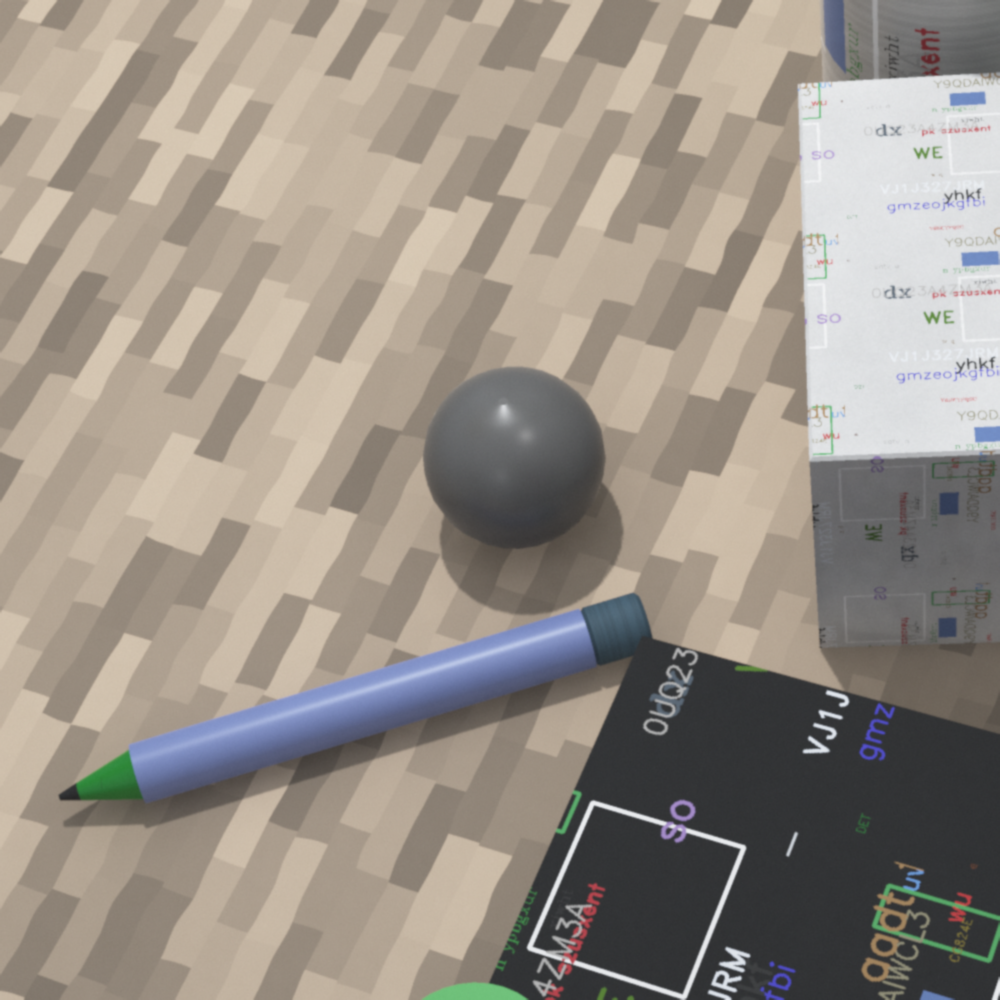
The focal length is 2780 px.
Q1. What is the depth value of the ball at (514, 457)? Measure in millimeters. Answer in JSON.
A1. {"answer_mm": 670}

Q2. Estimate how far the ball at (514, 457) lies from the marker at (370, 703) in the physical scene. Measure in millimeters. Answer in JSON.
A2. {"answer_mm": 68}

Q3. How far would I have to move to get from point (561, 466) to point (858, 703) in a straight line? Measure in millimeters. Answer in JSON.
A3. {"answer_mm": 93}

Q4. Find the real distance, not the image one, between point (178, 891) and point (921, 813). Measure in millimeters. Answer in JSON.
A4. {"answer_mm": 175}

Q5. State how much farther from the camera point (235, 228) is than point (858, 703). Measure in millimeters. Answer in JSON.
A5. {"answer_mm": 142}

